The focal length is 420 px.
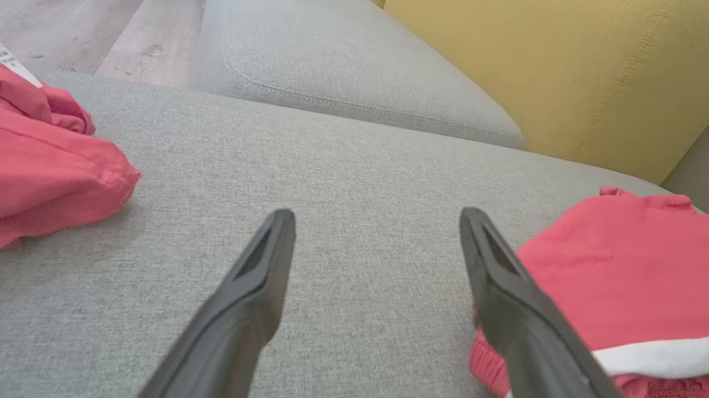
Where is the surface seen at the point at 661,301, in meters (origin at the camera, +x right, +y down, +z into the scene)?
(0.177, 0.059, 0.225)

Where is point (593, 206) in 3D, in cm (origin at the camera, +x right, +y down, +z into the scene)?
(19.3, 0.6, 32.3)

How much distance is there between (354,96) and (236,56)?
182mm

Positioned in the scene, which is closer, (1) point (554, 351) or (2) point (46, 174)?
(1) point (554, 351)

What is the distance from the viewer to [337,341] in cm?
19.4

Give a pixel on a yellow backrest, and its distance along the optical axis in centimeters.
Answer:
(555, 37), 77.2 centimeters

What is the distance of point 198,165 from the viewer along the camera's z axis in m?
0.273

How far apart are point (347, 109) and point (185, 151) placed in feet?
1.149

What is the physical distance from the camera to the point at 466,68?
1.024 meters

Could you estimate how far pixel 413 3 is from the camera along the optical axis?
134.4 centimetres

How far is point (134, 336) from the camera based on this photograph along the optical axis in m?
0.170

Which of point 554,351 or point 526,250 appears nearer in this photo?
point 554,351

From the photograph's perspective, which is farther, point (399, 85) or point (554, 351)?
point (399, 85)

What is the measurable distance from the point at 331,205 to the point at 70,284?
146 mm

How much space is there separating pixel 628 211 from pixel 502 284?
0.307 metres

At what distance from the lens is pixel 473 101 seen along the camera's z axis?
74.3cm

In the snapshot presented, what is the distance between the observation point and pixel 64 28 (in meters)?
1.356

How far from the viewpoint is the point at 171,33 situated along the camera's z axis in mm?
1583
